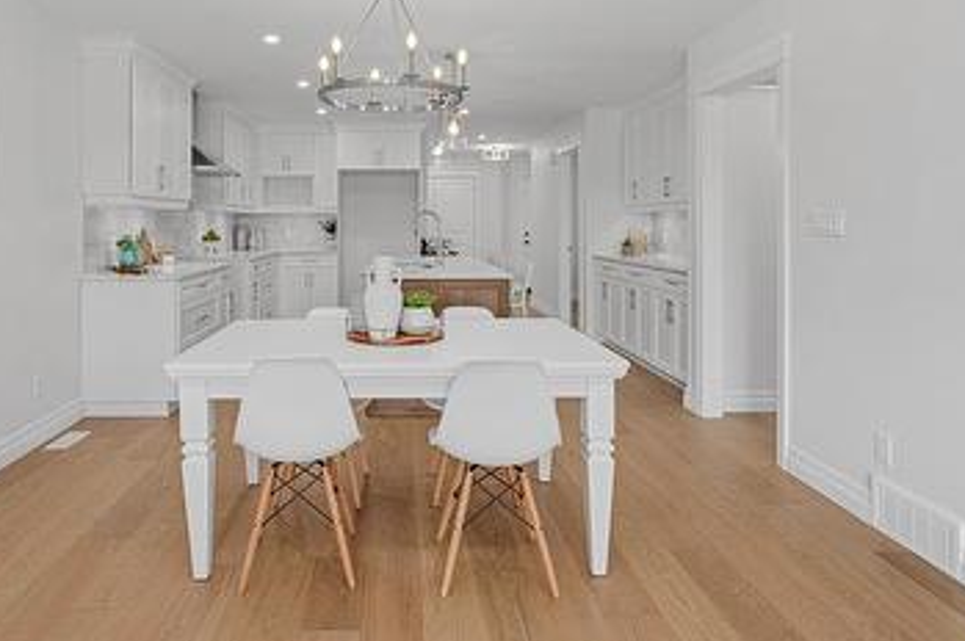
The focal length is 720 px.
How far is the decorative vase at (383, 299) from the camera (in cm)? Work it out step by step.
Endpoints: (383, 256), (383, 341)
True span: about 35.4 cm
Span in the image = 341 - 256 = 85 px
Depth = focal length * true span / span in the image = 720 * 35.4 / 85 = 299.9 cm
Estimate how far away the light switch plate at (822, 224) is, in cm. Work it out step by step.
Endpoints: (803, 222), (845, 222)
True span: about 20.0 cm
Span in the image = 845 - 803 = 42 px
Depth = focal length * true span / span in the image = 720 * 20.0 / 42 = 342.9 cm
